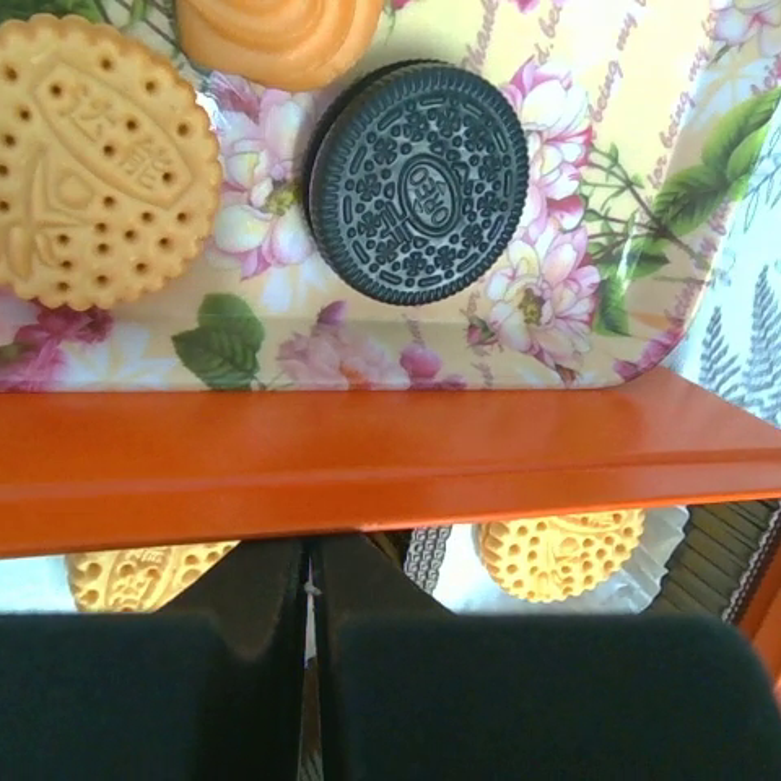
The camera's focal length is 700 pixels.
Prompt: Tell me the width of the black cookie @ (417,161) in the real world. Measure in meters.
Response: Approximately 0.044 meters.

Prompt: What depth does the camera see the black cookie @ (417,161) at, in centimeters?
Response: Approximately 13.3 centimeters.

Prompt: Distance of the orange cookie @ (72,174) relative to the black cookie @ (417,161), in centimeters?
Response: Somewhere around 6.2 centimeters.

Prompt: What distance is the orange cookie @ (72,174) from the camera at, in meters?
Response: 0.115 meters.

